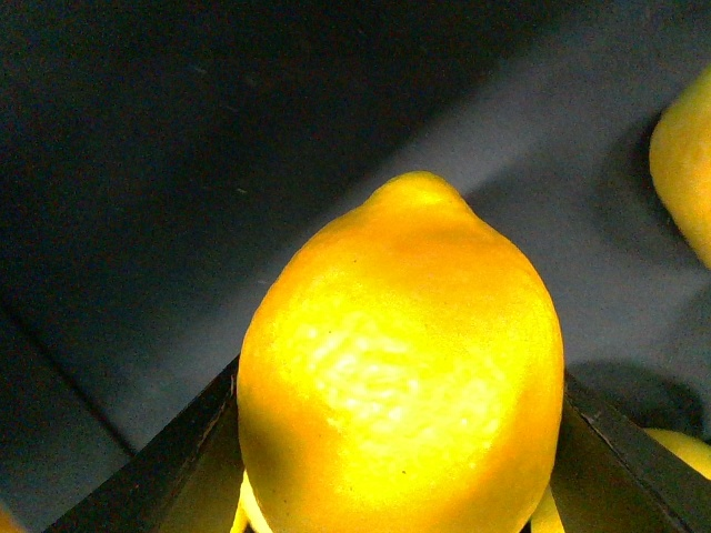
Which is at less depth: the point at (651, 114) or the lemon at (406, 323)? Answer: lemon at (406, 323)
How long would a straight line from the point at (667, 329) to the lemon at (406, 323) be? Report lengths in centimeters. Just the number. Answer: 13.4
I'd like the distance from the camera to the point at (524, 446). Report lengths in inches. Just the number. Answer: 2.8
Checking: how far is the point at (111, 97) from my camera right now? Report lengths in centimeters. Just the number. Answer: 19.2
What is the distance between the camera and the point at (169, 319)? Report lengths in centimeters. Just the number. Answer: 20.4
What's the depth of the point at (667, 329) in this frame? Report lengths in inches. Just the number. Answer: 6.1
